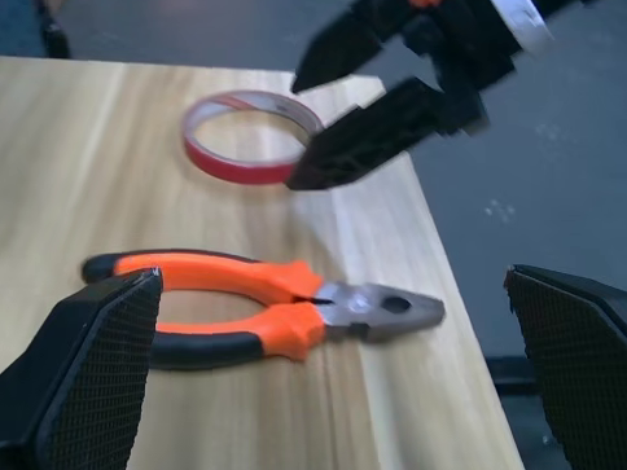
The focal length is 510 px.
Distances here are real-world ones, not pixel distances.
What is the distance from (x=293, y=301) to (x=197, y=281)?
0.044 metres

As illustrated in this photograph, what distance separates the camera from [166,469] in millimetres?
173

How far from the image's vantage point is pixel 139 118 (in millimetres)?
320

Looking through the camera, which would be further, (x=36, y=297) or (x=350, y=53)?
(x=350, y=53)

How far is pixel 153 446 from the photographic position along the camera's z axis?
178 millimetres

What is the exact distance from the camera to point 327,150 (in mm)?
214

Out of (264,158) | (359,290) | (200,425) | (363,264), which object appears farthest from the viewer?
(264,158)

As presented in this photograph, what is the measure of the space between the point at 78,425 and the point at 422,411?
0.533 ft

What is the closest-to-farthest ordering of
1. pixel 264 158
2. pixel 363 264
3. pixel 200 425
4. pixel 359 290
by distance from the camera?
pixel 200 425 → pixel 359 290 → pixel 363 264 → pixel 264 158

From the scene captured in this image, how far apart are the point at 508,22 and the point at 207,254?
0.481ft

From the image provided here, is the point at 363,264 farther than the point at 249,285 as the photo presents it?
Yes

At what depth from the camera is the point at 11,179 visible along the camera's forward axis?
0.267 meters

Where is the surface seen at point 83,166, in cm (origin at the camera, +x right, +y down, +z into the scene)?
(-12.9, -3.9, 28.1)

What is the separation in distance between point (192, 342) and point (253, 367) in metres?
0.029

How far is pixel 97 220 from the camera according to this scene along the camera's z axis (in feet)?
0.829

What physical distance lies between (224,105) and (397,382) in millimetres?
214

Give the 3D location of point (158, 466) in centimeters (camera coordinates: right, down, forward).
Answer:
(-5.4, 8.0, 17.3)

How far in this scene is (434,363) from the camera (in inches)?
8.58

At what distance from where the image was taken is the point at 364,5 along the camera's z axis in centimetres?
23.6

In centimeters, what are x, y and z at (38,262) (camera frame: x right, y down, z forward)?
(-12.7, 1.3, 23.0)

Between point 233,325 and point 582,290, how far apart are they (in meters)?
0.139

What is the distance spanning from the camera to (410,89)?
19.4cm

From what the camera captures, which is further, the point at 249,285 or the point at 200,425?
the point at 249,285
